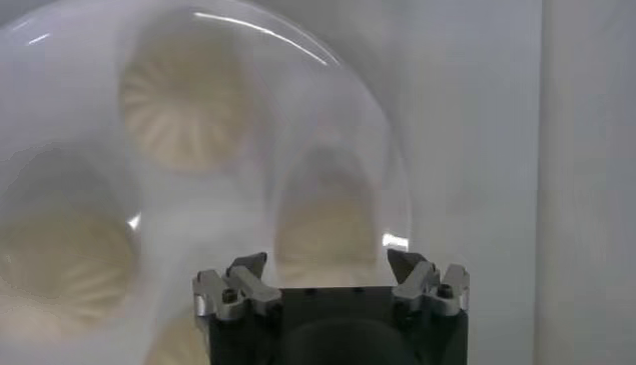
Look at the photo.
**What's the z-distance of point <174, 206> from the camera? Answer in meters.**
0.234 meters

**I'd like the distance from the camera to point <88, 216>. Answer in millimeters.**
218 millimeters

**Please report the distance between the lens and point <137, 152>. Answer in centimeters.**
22.3 centimeters

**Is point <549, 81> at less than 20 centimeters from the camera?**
no

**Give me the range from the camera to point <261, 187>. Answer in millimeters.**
250 millimeters

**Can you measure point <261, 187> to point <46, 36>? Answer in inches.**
6.1 inches

